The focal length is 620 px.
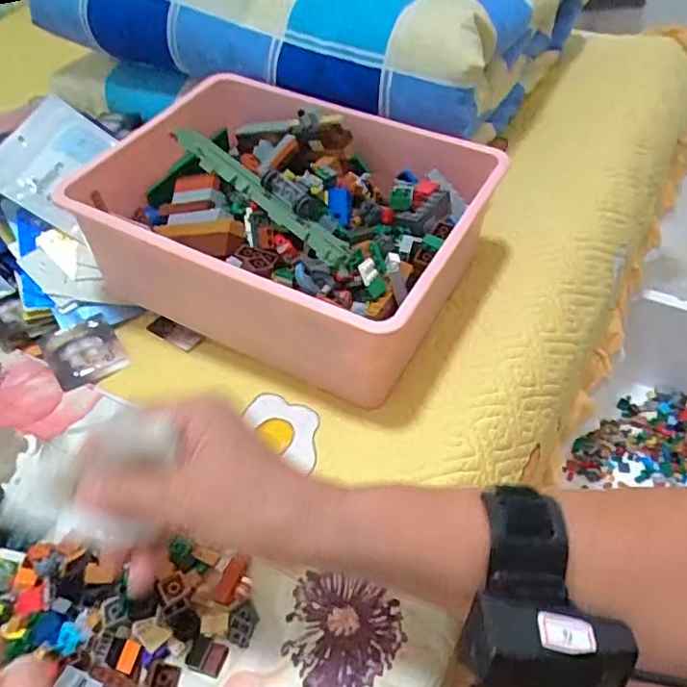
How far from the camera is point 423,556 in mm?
280

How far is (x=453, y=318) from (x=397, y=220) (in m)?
0.115

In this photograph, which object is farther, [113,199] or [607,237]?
[607,237]

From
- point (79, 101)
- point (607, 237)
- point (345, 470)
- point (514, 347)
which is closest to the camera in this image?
point (345, 470)

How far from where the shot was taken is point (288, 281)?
450mm

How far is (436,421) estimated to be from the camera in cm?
46.1

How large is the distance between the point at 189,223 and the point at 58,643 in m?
0.309

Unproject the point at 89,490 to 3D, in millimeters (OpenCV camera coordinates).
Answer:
(-122, 70, 296)

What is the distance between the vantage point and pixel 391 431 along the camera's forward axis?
45.9 centimetres

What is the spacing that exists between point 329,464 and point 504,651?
226 mm

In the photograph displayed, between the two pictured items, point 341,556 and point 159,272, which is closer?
point 341,556

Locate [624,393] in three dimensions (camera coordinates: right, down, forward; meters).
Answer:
(0.449, 0.079, 0.985)

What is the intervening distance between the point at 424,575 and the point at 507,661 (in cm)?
5.3

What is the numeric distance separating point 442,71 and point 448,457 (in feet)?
1.083

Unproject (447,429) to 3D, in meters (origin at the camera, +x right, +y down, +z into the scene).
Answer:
(0.077, 0.064, 0.456)

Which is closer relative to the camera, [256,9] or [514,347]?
[514,347]

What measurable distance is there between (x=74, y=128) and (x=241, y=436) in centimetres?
45.9

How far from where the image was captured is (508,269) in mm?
575

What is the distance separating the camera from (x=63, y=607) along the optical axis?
0.371 metres

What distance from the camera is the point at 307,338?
1.487ft

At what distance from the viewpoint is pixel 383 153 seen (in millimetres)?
586

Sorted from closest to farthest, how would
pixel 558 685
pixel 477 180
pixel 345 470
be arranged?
1. pixel 558 685
2. pixel 345 470
3. pixel 477 180

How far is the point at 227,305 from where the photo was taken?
473 millimetres
